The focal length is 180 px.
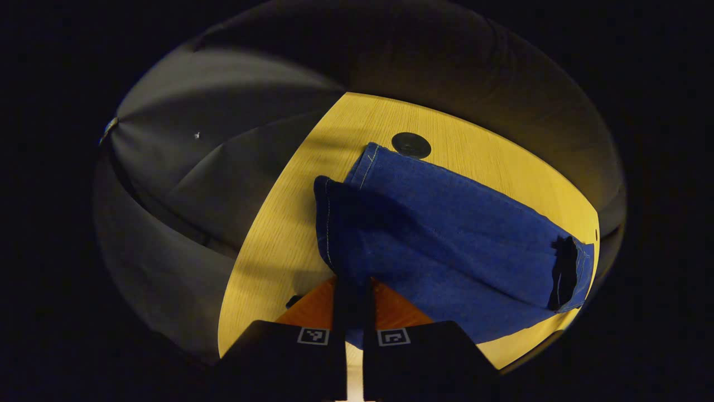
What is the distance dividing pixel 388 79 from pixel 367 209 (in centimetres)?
26.3

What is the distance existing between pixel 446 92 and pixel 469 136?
0.100m

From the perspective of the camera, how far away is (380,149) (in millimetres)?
223

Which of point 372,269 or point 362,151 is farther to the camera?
point 362,151

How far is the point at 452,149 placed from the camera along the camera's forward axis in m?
0.237

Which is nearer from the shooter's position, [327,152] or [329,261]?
[329,261]

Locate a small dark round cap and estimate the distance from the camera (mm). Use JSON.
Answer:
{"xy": [411, 144], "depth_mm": 238}

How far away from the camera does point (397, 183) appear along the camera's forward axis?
0.199 metres

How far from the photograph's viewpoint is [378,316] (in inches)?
3.18

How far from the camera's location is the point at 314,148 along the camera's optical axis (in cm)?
23.1

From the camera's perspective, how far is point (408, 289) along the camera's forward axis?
0.467ft

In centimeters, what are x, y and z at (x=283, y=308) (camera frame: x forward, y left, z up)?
(13.6, 7.1, -11.5)

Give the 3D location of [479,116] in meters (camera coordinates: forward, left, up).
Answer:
(0.246, -0.240, 0.195)

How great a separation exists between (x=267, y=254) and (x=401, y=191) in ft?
0.543

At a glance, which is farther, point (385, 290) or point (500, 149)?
point (500, 149)

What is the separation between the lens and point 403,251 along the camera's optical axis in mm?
163

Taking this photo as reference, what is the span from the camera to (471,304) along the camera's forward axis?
0.418ft

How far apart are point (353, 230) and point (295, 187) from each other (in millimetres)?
91
